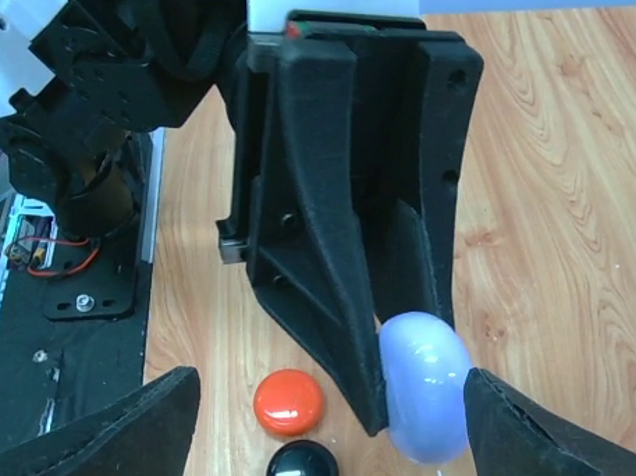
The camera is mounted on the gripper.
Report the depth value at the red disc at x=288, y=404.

approx. 37.9 cm

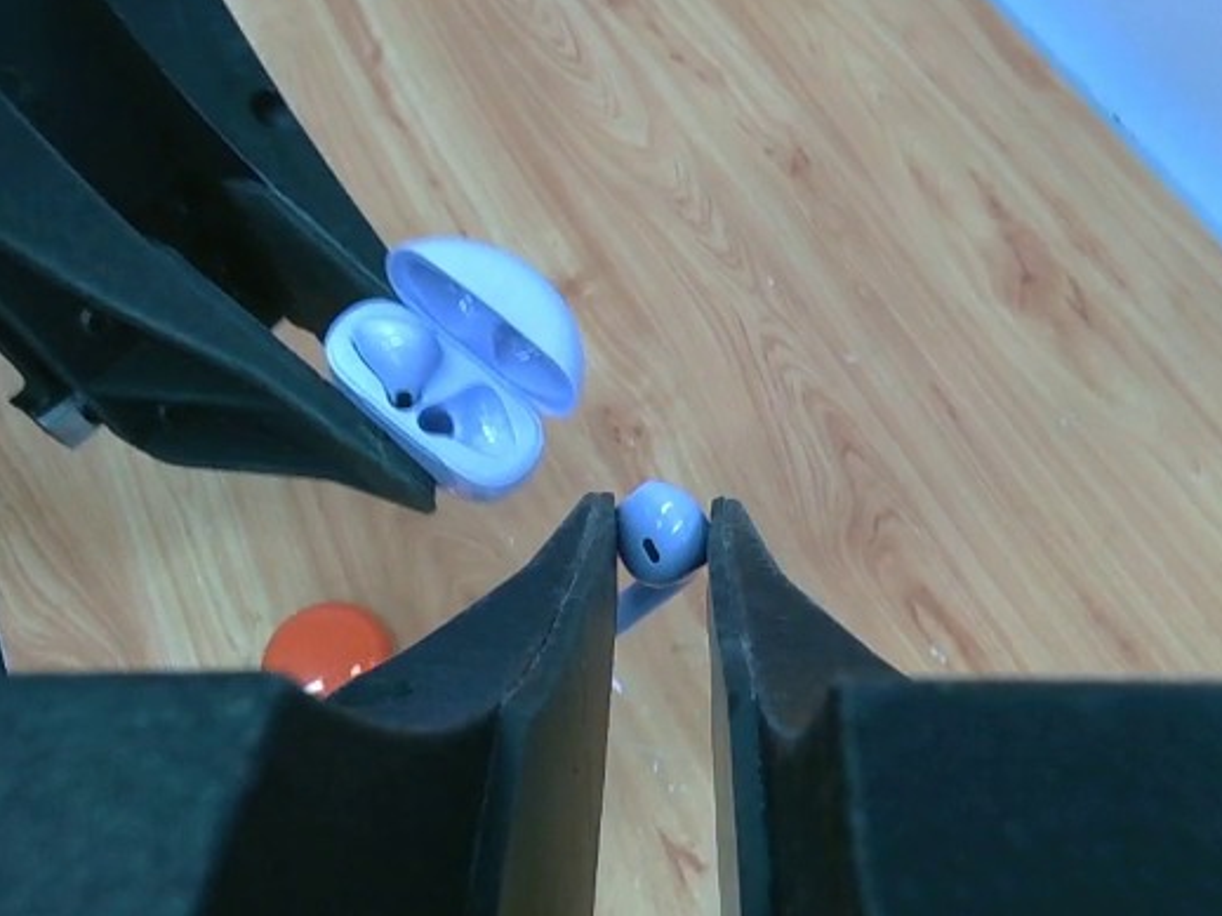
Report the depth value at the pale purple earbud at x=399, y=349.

approx. 18.1 cm

